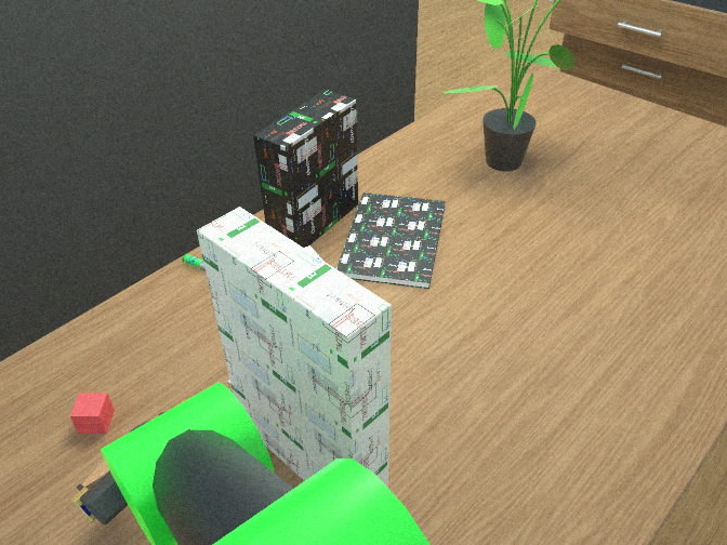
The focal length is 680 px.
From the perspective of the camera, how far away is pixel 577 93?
1.496m

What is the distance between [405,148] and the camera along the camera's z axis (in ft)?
4.383

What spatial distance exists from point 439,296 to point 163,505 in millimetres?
685

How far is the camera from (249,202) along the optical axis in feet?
5.402

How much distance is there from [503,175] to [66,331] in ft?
2.578

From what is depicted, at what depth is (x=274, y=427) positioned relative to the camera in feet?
2.544

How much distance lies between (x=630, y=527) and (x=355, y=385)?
0.381m

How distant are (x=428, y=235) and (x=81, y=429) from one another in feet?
1.925

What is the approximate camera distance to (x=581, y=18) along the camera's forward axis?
1925mm

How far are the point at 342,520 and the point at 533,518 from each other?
0.562 m

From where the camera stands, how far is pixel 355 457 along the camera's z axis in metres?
0.662

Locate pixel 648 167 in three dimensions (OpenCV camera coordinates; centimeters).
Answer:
(53.3, -19.7, 127.5)

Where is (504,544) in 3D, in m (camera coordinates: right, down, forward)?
(0.152, 0.292, 0.733)

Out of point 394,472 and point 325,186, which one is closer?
point 394,472

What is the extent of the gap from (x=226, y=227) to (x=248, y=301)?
0.242 feet

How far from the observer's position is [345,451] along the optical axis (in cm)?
66.3

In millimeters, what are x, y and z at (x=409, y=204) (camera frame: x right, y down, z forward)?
(79, -117, 1175)

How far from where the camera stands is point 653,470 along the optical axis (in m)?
0.797

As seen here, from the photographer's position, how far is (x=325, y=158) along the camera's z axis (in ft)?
3.462

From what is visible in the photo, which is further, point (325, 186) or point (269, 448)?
point (325, 186)
